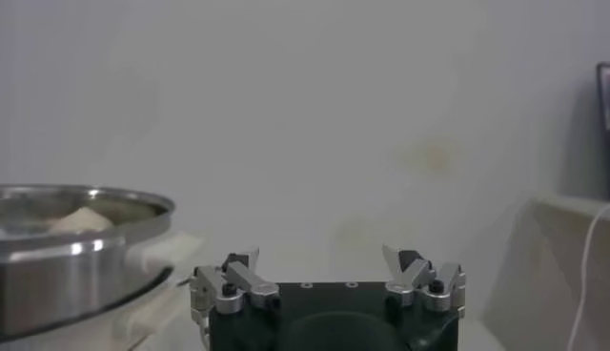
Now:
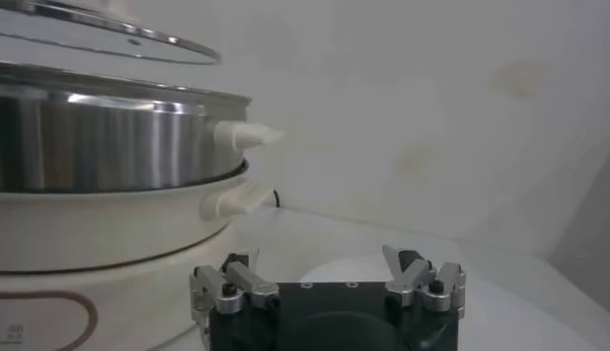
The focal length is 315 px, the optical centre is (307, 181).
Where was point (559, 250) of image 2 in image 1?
[492, 307]
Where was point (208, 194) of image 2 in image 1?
[119, 315]
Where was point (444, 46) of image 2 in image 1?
[367, 129]
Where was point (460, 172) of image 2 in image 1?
[394, 239]
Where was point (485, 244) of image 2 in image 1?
hidden
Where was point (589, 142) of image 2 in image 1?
[500, 207]
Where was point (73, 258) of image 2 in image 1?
out of view
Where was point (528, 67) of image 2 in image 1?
[439, 145]
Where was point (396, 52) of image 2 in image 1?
[325, 135]
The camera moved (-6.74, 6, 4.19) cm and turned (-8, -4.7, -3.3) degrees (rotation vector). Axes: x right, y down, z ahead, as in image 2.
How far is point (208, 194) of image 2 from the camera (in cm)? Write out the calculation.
Same point in image 1: (119, 315)
Lens distortion: small
Corrected for the turn = (119, 315) rotated by (8, 4.7, 3.3) degrees = (154, 252)
Disparity in y = 252 - 194 = 58 px
Pixels from centre = 252 - 181 = 71 px
Depth = (focal length * move down - pixels from centre * move ahead) / disparity = (315 * 6 - 71 * 4.19) / 58 = (1890 - 297.49) / 58 = 1592.51 / 58 = 27.5 cm
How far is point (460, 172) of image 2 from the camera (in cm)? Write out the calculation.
Same point in image 1: (394, 239)
Lens distortion: small
Corrected for the turn = (394, 239) rotated by (8, 4.7, 3.3) degrees = (418, 201)
Disparity in x = 418 - 460 = -42 px
Pixels from centre = 418 - 307 = 111 px
Depth = (focal length * move right - pixels from centre * move ahead) / disparity = (315 * (-6.74) - 111 * 4.19) / (-42) = (-2123.1 - 465.09) / (-42) = -2588.19 / (-42) = 61.6 cm
